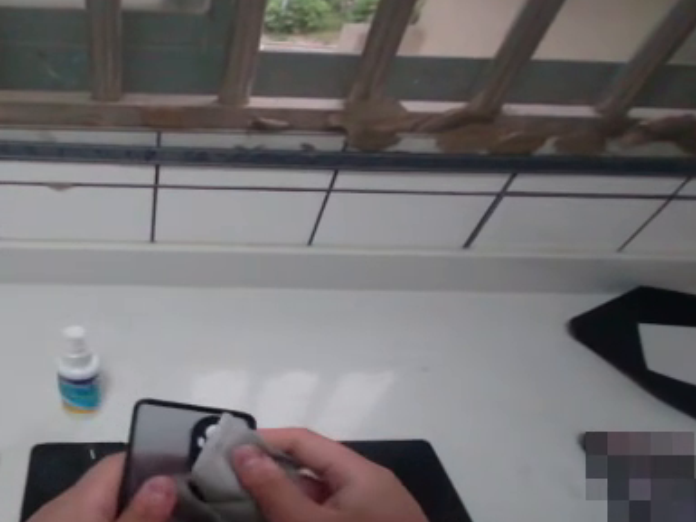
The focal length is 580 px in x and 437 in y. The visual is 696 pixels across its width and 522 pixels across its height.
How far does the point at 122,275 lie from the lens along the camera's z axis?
0.51 meters

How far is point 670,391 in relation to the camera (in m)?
0.57

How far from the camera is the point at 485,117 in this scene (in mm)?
526

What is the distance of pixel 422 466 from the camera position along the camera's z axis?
42.6 centimetres

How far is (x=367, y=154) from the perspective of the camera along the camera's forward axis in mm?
514

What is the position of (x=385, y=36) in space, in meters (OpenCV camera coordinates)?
(0.017, -0.209, 0.461)

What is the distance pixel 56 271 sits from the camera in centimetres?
48.8

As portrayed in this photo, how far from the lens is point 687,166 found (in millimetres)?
612

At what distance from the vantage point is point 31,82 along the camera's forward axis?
49.1 centimetres

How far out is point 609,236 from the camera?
68.9 centimetres

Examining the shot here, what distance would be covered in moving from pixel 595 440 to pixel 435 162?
0.31m

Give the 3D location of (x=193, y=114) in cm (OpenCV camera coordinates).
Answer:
(-12.0, -15.1, 44.7)

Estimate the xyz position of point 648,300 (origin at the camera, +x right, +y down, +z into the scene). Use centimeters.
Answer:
(25.9, 5.5, 66.2)
